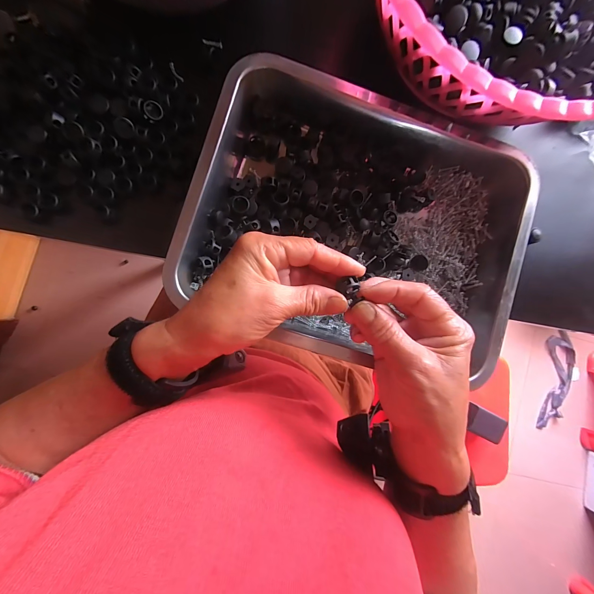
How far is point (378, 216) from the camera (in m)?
0.247
